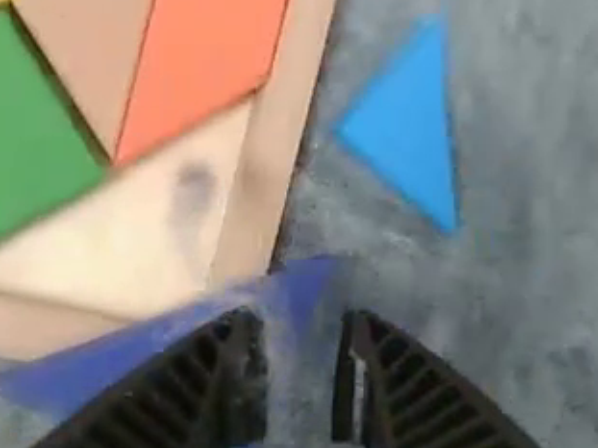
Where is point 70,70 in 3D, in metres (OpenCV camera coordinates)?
(-0.043, -0.029, 0.164)

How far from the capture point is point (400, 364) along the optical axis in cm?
12.0

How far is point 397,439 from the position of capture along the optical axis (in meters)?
0.107

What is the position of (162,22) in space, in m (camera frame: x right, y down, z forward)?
(-0.026, -0.039, 0.167)

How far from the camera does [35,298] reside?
0.164m

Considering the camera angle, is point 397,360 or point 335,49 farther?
point 335,49

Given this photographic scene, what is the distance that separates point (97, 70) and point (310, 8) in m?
0.045

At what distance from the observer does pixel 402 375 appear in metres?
0.121

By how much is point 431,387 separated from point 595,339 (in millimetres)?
101

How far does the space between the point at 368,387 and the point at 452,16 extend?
0.349ft

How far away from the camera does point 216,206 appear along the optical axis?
17.5 centimetres

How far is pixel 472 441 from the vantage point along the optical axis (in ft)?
0.346

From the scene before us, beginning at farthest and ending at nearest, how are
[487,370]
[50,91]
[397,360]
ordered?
[487,370] → [50,91] → [397,360]

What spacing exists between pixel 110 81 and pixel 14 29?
19mm

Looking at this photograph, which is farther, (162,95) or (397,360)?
(162,95)

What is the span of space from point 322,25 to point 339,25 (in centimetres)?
1.1

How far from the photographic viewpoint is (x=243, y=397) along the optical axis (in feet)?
0.397

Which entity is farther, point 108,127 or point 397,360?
point 108,127

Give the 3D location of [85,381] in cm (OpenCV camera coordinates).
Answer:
(-3.9, 2.9, 16.0)

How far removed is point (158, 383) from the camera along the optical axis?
0.114 m

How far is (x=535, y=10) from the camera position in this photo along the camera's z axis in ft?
0.659

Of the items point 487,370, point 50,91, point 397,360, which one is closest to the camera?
point 397,360

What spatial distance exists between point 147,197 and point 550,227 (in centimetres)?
9.4
